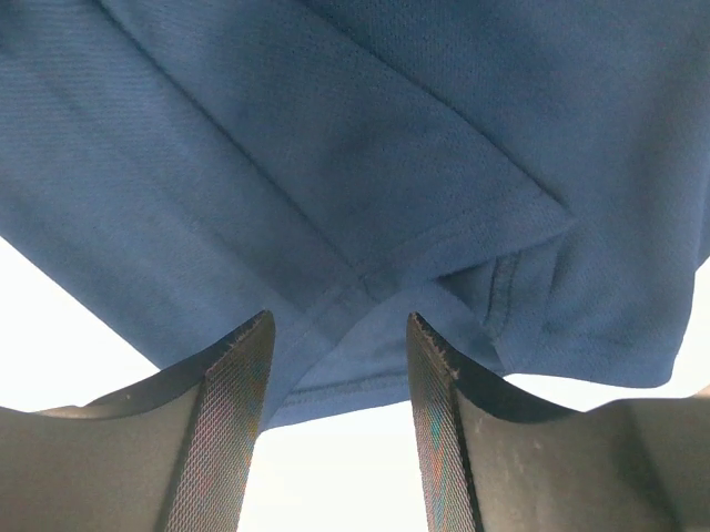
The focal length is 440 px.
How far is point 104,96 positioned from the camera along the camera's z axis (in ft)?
0.407

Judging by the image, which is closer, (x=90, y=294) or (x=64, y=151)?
(x=64, y=151)

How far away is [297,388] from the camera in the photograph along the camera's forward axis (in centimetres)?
19.1

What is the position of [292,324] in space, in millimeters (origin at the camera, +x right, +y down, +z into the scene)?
(-25, 21, 171)

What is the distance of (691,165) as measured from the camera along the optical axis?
13.8 centimetres

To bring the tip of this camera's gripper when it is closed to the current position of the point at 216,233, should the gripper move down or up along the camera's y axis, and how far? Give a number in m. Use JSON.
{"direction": "up", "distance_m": 0.029}

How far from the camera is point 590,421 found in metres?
0.038

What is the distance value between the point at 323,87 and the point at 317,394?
0.127 meters

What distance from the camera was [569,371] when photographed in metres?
0.174

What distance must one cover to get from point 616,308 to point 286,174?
13.1 cm

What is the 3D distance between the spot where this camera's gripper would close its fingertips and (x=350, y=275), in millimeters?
19

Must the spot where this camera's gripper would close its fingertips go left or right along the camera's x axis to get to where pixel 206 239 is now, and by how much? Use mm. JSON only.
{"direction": "left", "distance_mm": 45}

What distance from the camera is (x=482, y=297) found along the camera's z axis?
0.155 m

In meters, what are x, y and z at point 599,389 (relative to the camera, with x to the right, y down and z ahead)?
(0.117, 0.057, 0.206)

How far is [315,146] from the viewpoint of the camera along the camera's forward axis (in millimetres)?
136

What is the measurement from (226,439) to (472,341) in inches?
4.46

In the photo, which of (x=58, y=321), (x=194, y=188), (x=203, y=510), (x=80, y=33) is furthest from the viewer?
(x=58, y=321)

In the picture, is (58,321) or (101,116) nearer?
(101,116)

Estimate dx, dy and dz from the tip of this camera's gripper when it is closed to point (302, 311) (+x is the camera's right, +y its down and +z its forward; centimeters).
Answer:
(-1.4, 0.0, 1.9)

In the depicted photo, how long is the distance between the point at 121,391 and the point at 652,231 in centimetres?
16.9

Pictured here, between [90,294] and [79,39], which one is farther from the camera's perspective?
[90,294]

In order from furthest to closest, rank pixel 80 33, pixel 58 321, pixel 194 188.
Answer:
pixel 58 321 → pixel 194 188 → pixel 80 33

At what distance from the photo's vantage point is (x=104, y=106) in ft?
0.411

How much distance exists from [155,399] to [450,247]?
10.9cm

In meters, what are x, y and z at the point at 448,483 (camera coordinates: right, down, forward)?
(0.017, 0.038, 0.077)

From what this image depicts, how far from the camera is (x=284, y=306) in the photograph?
16.7cm

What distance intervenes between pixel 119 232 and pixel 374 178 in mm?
87
